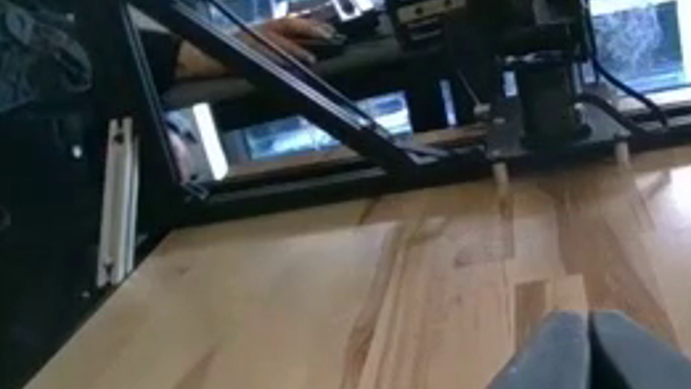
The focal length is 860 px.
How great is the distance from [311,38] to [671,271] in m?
0.707

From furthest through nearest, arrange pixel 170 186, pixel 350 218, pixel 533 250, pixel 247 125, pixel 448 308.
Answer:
1. pixel 247 125
2. pixel 170 186
3. pixel 350 218
4. pixel 533 250
5. pixel 448 308

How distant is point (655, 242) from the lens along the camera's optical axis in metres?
0.545

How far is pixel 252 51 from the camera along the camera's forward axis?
2.482ft

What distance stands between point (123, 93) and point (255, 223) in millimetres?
155

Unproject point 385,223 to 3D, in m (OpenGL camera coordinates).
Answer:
(0.034, -0.023, -0.700)

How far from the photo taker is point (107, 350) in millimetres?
602

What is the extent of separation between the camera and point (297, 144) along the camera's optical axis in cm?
107.9

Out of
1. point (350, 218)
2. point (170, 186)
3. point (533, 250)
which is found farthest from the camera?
point (170, 186)

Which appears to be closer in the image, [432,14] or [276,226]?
[432,14]

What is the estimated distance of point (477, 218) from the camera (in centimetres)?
66.4

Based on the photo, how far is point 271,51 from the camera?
2.631 ft

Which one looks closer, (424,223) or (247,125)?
(424,223)

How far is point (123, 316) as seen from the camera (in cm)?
64.9

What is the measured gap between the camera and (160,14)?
2.447 feet

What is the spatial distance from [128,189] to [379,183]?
0.210 m

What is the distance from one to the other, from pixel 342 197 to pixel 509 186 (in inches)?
6.13

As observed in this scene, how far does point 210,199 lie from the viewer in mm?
817

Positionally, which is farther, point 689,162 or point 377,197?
point 377,197

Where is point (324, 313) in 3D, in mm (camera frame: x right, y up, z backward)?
(-12, -77, -570)

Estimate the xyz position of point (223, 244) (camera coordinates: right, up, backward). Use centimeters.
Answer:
(-9.7, -4.2, -74.4)

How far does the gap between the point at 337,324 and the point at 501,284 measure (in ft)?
0.351

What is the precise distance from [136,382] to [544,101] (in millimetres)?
393
